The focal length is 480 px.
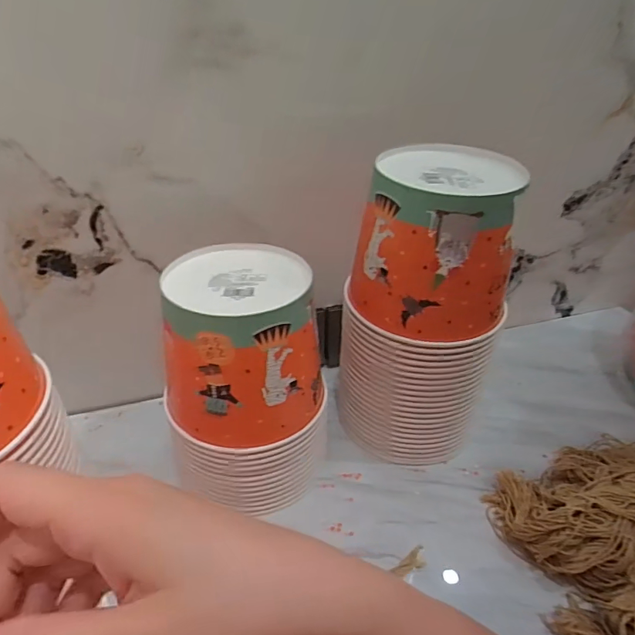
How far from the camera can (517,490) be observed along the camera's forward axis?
47.9cm

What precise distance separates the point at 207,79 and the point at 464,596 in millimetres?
521

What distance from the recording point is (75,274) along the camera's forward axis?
50.1 cm

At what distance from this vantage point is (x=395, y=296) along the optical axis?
0.435 m

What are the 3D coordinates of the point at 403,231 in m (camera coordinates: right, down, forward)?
(0.072, -0.071, 0.409)

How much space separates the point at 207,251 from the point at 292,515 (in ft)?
0.907

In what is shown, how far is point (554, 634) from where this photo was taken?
0.387 meters

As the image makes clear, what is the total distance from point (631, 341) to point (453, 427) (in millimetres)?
300

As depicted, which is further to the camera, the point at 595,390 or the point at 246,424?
the point at 595,390

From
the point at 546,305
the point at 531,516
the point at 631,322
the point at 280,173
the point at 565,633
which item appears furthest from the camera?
the point at 546,305

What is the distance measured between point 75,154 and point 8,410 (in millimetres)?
252

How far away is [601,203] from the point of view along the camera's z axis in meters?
0.696

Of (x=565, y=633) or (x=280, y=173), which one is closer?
(x=565, y=633)

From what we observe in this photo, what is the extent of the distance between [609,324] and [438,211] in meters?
0.458

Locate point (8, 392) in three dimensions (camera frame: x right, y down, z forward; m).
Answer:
(-0.209, 0.051, 0.315)

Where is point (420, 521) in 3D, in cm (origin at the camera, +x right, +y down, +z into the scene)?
(10.2, 20.4, 47.2)

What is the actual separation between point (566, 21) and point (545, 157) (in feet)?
0.478

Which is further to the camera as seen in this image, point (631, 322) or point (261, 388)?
point (631, 322)

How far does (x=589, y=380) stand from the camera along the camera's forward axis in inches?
27.99

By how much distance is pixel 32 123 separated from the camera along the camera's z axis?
42.7 cm

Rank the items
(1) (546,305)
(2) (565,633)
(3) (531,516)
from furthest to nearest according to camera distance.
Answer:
(1) (546,305) → (3) (531,516) → (2) (565,633)

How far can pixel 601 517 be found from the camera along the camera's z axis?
0.410 meters

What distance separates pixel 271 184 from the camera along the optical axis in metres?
0.523
